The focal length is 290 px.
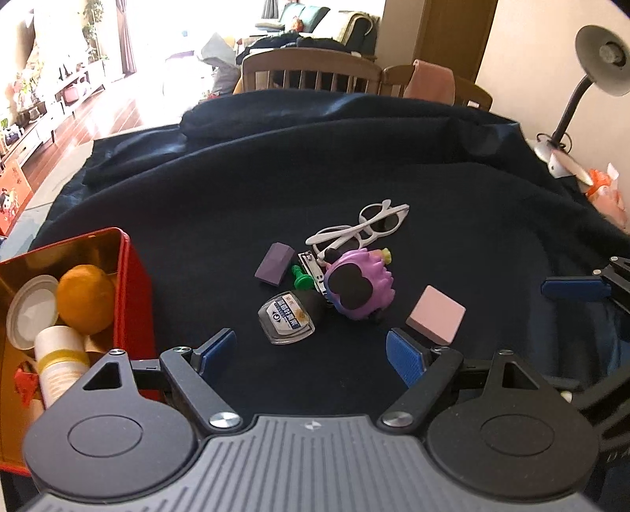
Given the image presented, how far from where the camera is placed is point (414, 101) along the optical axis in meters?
0.385

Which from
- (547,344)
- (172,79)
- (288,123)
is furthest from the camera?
(172,79)

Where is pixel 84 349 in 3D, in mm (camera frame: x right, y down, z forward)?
(-166, 63, 163)

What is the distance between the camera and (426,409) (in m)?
0.061

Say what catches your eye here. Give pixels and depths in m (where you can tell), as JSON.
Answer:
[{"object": "clear case", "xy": [287, 319]}, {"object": "purple toy", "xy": [360, 289], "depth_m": 0.202}, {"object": "white bottle", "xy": [59, 362]}, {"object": "grey lamp", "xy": [598, 33]}, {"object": "pink block", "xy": [435, 312], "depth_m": 0.231}, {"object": "nail clipper", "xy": [312, 271], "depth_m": 0.250}]

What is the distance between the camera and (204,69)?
2304 mm

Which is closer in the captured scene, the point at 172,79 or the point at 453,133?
the point at 453,133

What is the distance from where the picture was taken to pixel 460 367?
8.7 centimetres

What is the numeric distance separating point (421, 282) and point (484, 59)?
115.4cm

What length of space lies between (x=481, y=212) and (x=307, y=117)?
263 mm

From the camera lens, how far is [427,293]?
0.794ft

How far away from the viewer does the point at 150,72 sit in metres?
2.981

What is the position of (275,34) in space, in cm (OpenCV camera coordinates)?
(-27.3, -178.5, 177.8)

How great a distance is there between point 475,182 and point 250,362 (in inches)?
14.44

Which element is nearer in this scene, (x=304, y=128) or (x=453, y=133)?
(x=304, y=128)

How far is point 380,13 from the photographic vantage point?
1374 mm

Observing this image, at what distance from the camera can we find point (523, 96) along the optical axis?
0.704 metres

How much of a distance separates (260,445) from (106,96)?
4.176 m
